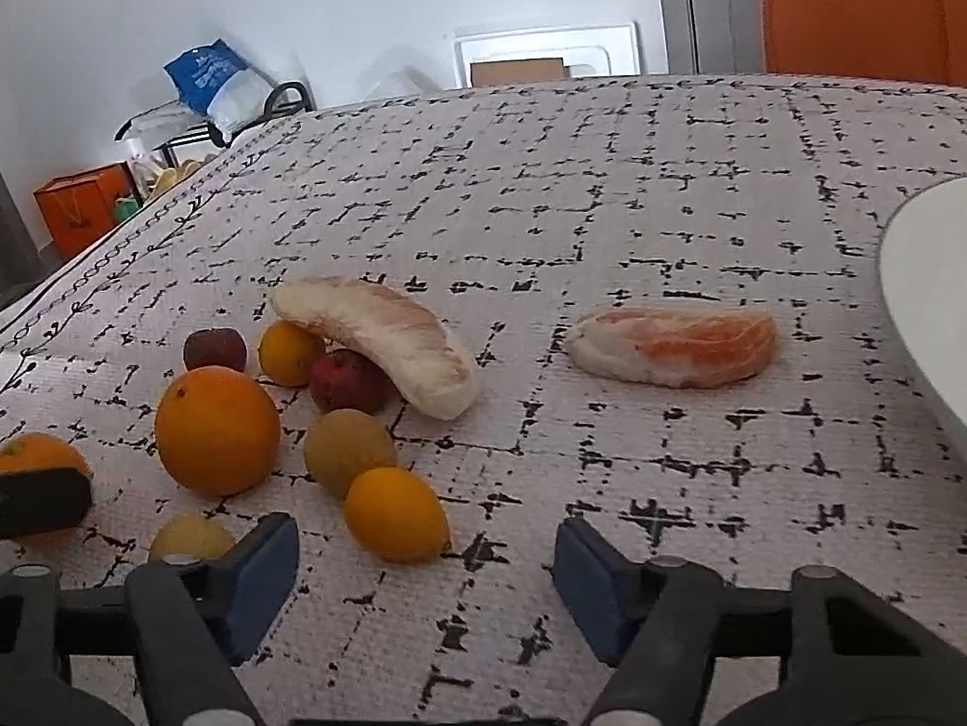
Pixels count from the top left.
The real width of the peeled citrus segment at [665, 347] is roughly 0.025 m.
